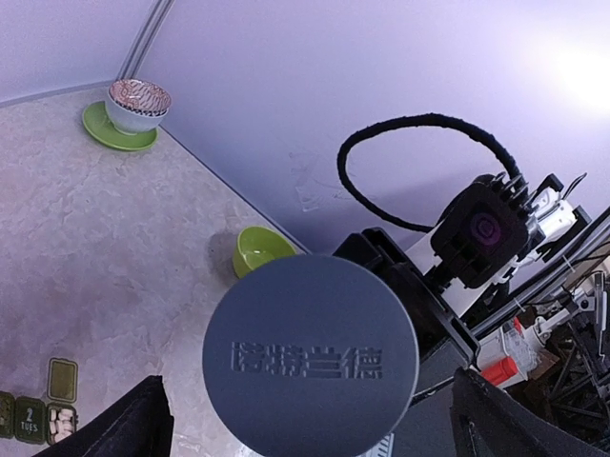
### how far apart the surface at (x=477, y=35) and the green bowl near (x=262, y=249)
53.2 cm

### how far apart the surface at (x=335, y=201) and the cap near (x=310, y=357)
62.6 cm

### how far apart the surface at (x=350, y=266) and the surface at (x=89, y=99)
68.4 cm

